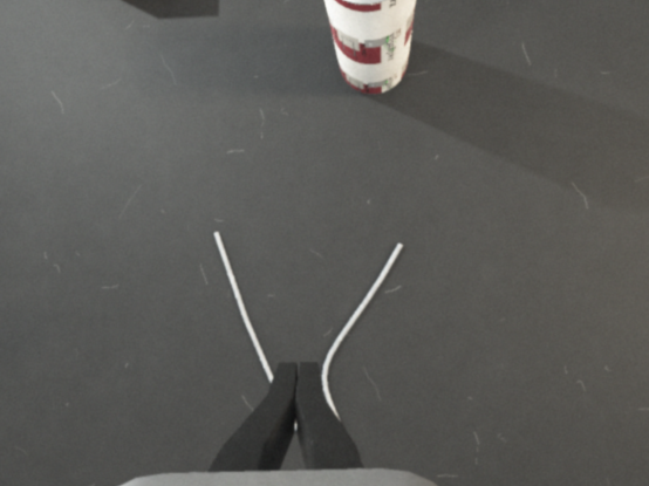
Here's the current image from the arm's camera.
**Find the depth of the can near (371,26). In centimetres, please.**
25.1

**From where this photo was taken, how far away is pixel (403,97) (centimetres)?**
35.5

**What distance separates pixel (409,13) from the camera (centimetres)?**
26.1

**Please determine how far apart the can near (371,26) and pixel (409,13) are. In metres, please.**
0.027

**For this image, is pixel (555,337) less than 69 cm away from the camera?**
yes

